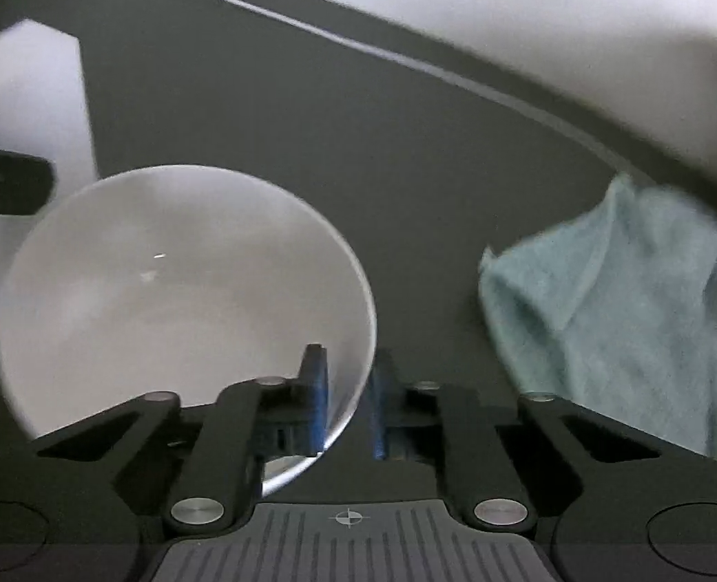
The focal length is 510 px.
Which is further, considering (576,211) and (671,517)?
(576,211)

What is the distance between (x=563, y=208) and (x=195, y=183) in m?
0.237

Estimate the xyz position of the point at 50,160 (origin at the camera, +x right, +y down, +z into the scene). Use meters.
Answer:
(-0.099, -0.040, 0.139)

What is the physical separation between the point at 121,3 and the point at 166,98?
148 mm

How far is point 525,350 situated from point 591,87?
29.1cm

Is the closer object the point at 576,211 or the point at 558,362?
the point at 558,362

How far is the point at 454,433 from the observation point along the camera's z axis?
0.258 feet

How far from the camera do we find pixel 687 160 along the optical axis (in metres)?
0.407

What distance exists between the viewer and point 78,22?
300 millimetres

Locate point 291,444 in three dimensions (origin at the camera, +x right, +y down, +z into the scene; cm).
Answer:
(-1.3, 3.1, 9.9)

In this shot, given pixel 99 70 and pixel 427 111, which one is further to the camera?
pixel 427 111

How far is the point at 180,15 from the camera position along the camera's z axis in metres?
0.331

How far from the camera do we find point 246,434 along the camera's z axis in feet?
0.254

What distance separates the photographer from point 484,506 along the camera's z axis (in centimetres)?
5.9

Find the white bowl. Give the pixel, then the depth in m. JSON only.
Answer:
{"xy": [179, 294], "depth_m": 0.159}

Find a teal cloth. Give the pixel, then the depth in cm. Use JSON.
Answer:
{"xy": [640, 322], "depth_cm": 24.9}

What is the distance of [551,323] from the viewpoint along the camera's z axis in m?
0.223

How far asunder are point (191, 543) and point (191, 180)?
119 millimetres

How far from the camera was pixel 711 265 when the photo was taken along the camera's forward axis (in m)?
0.255
